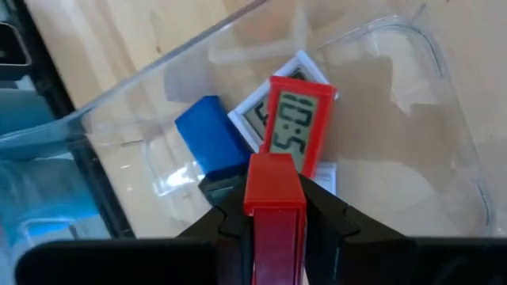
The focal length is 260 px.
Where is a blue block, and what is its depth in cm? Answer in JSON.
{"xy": [220, 150], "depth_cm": 18.0}
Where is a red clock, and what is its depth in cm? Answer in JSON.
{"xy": [302, 99], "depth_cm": 13.6}
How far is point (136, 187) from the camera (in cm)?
24.8
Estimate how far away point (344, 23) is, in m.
0.153
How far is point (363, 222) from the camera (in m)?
0.065
